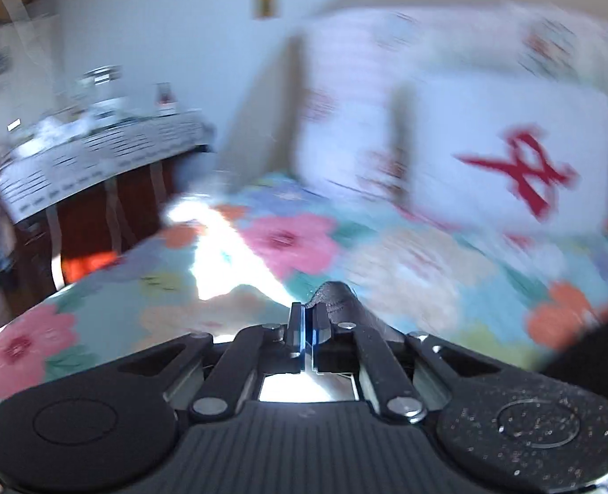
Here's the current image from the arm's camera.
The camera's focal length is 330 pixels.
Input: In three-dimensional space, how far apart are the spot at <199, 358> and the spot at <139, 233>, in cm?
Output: 101.4 centimeters.
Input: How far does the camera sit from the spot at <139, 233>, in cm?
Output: 96.4 centimeters.
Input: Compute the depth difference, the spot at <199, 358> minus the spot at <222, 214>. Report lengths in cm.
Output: -44.2 centimeters.
